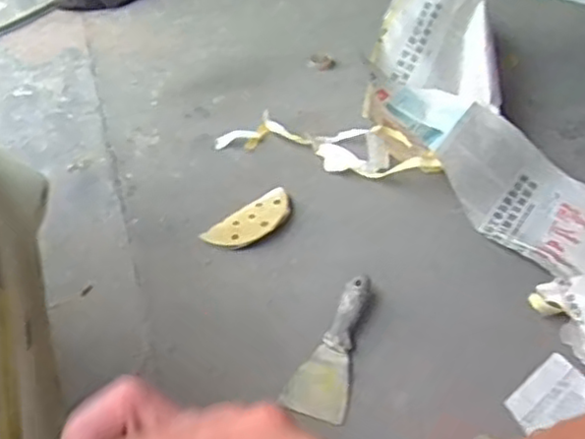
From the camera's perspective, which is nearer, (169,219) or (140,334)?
(140,334)

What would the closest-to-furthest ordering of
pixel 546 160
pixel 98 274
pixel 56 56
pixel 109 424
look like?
pixel 109 424 < pixel 98 274 < pixel 546 160 < pixel 56 56

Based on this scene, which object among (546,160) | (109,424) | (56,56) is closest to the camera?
(109,424)

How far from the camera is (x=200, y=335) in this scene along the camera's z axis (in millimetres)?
834

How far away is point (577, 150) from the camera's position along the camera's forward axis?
110.2cm

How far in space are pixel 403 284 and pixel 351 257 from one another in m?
0.08

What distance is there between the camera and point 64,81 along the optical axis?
1.23 m

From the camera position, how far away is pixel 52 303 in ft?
2.96

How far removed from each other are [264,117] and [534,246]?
45.0 centimetres

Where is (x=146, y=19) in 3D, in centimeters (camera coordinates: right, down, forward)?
(-29.3, -40.0, 138.5)

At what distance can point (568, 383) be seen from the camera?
811mm

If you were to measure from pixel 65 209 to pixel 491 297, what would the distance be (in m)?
0.61

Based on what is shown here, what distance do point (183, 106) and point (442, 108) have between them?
0.41 meters

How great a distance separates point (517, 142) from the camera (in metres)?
1.03

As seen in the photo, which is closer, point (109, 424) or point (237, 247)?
point (109, 424)

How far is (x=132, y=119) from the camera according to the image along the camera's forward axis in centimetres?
115.1

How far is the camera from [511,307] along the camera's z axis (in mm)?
884

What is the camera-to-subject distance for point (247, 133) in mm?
1107

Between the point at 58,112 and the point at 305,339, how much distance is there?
2.003ft

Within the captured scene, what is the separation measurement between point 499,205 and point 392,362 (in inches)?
12.29

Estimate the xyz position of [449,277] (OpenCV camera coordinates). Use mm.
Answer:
(202, 74, 912)

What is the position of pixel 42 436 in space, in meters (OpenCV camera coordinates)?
(-0.171, 0.148, 0.471)
